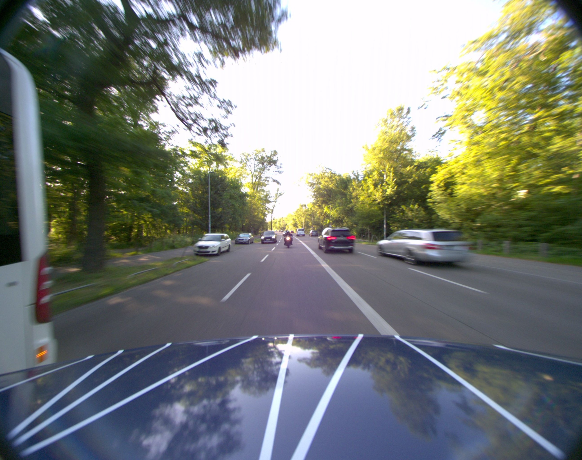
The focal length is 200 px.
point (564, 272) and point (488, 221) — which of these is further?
point (488, 221)

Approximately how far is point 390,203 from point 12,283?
30907 mm

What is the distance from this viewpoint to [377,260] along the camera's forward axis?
10.6 metres

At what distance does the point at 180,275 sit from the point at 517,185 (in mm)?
23340

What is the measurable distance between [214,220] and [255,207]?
27.3 meters

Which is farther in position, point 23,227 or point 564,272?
point 564,272

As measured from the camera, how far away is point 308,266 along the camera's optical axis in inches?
360

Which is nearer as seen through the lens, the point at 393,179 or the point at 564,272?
the point at 564,272

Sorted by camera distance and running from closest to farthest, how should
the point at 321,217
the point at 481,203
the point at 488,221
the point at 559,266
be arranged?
1. the point at 559,266
2. the point at 488,221
3. the point at 481,203
4. the point at 321,217

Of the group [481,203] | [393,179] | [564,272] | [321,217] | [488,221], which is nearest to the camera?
[564,272]

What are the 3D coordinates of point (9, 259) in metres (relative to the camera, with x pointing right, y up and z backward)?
(-1.92, -0.18, -1.39)

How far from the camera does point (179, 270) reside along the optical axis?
8957 mm

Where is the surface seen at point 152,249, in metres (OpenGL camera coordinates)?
(-10.20, -1.28, -14.93)

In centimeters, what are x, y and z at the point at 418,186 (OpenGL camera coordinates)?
(1516, 540, -2443)

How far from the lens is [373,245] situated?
65.2 feet

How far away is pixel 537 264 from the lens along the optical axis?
371 inches

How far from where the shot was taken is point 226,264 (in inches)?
430

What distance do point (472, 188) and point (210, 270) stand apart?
726 inches

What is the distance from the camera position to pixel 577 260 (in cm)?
900

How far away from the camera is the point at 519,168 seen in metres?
15.9

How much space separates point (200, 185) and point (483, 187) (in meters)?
29.9

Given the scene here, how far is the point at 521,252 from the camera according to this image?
1098 centimetres

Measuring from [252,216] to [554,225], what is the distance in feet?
159
